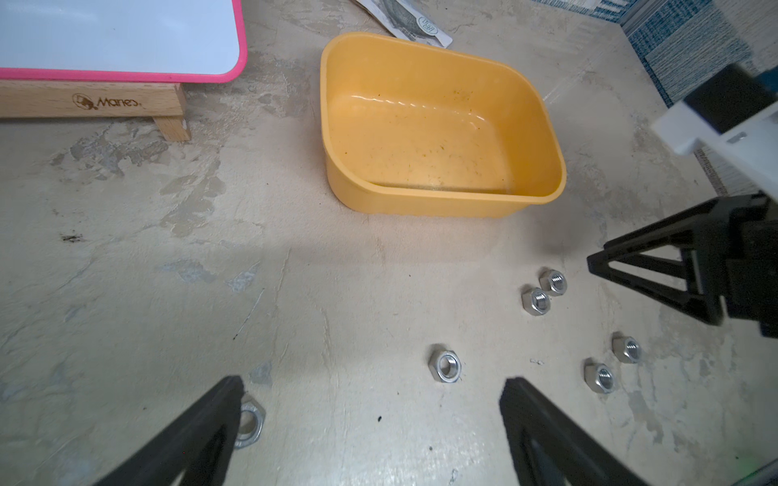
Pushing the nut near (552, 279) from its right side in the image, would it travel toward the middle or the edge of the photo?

the middle

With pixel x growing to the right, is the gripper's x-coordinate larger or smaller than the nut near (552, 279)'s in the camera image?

smaller

